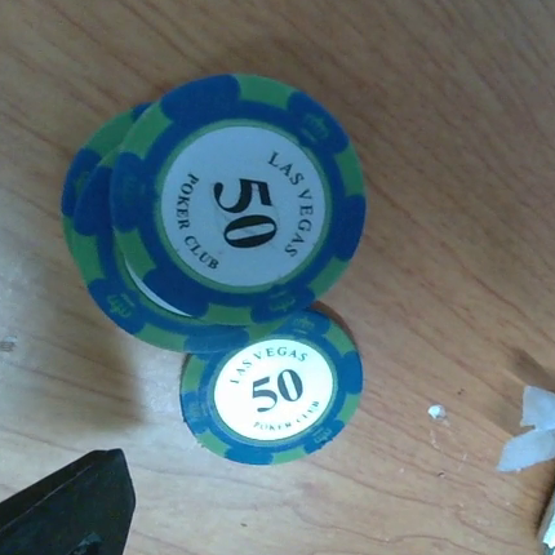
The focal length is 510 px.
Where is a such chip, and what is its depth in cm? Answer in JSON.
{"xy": [265, 402], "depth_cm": 11.0}
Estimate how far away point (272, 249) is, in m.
0.084
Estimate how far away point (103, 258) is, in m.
0.080
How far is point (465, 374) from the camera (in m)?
0.126
